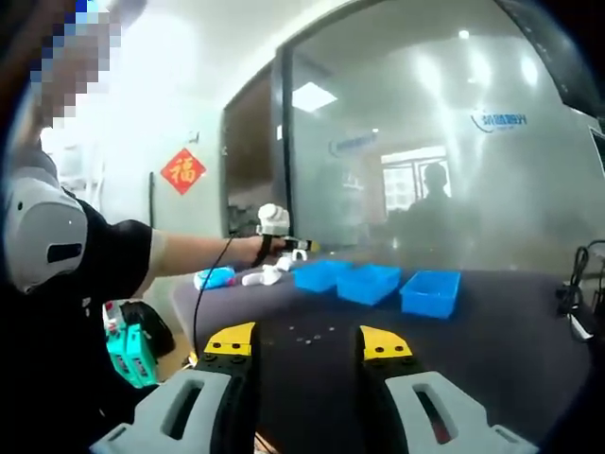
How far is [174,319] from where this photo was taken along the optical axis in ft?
4.616

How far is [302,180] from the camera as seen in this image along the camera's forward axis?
1043 mm

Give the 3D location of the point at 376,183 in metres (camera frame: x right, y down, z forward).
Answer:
(0.257, -0.195, 0.753)

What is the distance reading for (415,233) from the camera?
2.197 ft

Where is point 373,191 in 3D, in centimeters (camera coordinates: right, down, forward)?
(24.9, -16.7, 76.9)

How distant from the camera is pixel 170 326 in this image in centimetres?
136.7

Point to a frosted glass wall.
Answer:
(425, 142)

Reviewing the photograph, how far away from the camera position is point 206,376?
0.052 meters

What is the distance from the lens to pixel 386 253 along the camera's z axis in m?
0.765

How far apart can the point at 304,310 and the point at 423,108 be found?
0.782 meters

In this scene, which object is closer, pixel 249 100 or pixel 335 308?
pixel 335 308

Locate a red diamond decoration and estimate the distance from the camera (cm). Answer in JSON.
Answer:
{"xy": [182, 170], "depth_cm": 147.0}

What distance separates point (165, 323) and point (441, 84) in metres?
2.455

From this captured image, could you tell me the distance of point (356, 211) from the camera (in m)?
0.837

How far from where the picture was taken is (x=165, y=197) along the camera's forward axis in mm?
1387

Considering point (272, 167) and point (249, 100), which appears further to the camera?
point (249, 100)

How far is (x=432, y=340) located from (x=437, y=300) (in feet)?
0.290

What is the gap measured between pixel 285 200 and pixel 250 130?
82.2cm

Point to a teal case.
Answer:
[130,351]

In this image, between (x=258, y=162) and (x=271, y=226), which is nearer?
(x=271, y=226)
